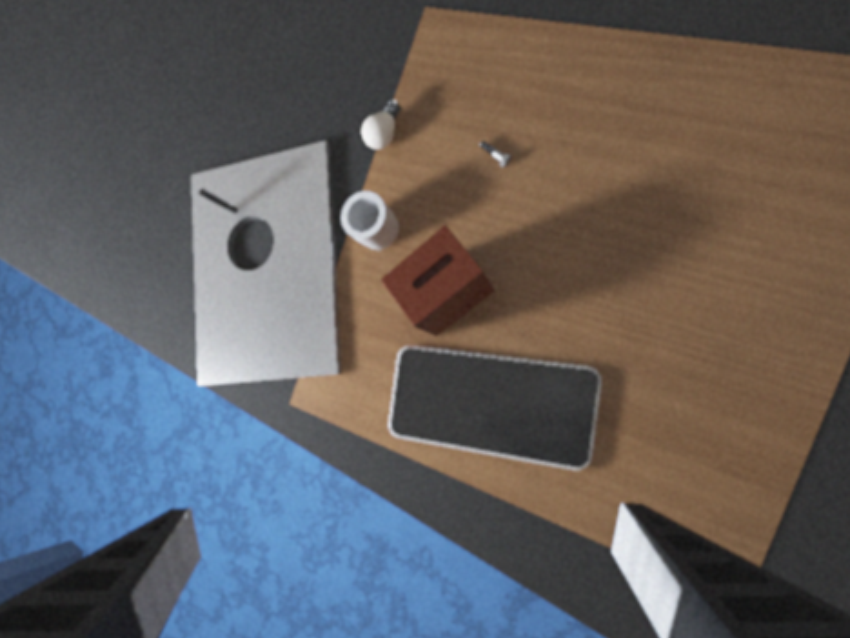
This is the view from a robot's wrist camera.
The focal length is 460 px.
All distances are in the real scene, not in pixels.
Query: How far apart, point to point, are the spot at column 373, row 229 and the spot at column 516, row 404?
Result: About 177 millimeters
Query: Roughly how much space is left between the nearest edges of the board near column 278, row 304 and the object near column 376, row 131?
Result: About 39 millimeters
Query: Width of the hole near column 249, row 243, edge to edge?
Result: About 53 millimeters
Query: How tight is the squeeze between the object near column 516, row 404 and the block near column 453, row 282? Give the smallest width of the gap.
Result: About 10 millimeters
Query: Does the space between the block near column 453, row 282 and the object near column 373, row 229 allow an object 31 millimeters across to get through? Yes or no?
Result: Yes
